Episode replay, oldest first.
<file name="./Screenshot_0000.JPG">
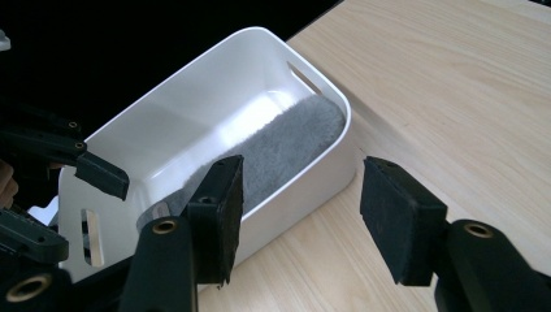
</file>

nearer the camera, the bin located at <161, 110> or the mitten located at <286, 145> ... The mitten
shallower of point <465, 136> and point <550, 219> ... Point <550, 219>
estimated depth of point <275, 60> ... 32.2 centimeters
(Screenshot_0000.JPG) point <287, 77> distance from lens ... 33.0 centimeters
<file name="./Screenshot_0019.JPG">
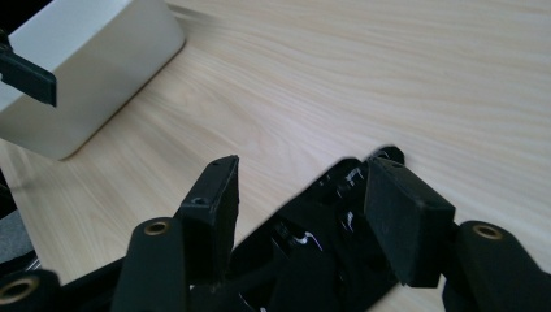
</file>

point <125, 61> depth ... 36.7 centimeters
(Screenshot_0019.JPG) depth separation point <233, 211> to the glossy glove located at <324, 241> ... 11.8 centimeters
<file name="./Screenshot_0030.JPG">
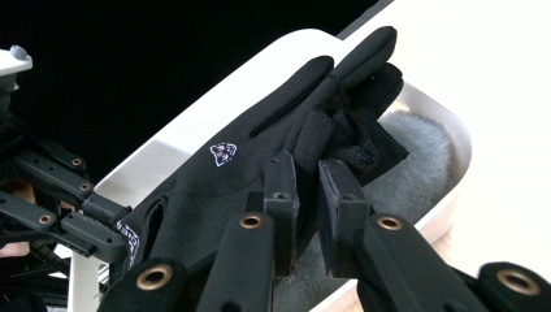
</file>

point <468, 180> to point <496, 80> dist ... 17.7 centimeters
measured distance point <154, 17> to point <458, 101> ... 43.9 centimeters
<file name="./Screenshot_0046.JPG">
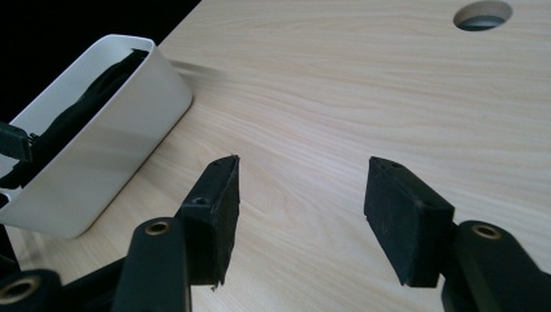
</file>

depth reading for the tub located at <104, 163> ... 34.1 centimeters
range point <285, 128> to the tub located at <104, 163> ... 22.4 centimeters
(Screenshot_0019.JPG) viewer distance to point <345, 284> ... 18.8 centimeters
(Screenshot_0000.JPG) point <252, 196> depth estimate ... 24.0 centimeters
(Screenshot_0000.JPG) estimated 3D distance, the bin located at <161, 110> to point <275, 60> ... 14.7 centimeters
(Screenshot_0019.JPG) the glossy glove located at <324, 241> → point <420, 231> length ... 14.2 centimeters
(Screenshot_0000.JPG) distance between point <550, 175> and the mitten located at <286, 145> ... 21.8 centimeters
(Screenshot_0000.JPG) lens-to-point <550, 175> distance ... 23.0 centimeters
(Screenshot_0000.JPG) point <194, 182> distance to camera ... 27.7 centimeters
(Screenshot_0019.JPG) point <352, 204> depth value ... 20.9 centimeters
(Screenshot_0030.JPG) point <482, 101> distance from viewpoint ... 24.4 centimeters
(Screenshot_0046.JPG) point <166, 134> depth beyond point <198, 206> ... 33.5 centimeters
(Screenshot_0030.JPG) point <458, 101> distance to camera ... 25.4 centimeters
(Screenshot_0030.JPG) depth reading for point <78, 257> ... 22.5 centimeters
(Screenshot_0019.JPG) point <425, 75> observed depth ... 26.2 centimeters
